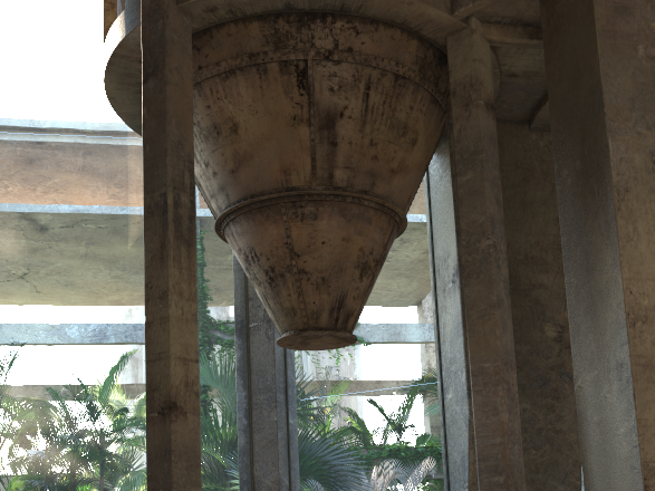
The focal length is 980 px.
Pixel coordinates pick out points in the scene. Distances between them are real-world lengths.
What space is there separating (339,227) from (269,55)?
66.4 inches

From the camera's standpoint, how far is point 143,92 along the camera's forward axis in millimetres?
9048

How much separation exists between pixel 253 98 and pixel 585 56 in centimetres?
307

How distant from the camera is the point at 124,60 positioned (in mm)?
10109

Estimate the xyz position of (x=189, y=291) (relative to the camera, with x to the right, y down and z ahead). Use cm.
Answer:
(-116, 40, 845)

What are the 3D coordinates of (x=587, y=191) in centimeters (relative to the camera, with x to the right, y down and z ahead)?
(216, -45, 815)

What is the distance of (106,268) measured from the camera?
50.8 metres

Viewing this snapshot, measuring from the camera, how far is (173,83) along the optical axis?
8947mm

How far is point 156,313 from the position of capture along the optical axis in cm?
831

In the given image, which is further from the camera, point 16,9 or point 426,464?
point 426,464

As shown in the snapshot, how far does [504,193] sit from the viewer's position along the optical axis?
37.6 feet

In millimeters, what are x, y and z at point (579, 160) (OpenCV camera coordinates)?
(2134, -721, 8342)

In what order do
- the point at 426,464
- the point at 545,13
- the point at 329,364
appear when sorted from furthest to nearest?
the point at 329,364
the point at 426,464
the point at 545,13

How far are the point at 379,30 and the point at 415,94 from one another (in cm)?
72

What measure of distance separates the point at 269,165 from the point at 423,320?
46154 millimetres

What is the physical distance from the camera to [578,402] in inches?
321

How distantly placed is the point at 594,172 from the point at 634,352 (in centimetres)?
160

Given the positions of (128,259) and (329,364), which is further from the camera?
(329,364)

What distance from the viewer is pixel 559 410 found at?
10696 millimetres

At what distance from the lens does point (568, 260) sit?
334 inches

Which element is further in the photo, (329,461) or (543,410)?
(329,461)

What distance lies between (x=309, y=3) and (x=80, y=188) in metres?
42.9

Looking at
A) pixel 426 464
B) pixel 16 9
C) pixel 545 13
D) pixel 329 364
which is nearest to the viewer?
pixel 545 13
